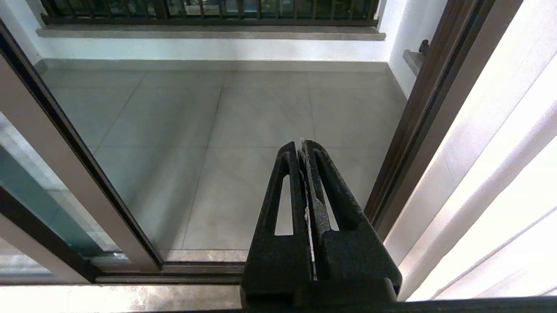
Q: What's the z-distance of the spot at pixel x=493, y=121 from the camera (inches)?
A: 14.3 in.
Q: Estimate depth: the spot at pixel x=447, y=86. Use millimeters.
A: 413 mm.
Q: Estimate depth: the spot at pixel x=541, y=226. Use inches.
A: 12.6 in.
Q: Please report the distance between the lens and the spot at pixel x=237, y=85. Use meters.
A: 1.748 m.
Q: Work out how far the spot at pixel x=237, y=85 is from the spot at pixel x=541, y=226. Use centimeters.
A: 163.4 cm.
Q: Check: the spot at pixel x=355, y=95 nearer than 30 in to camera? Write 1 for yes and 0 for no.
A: 0
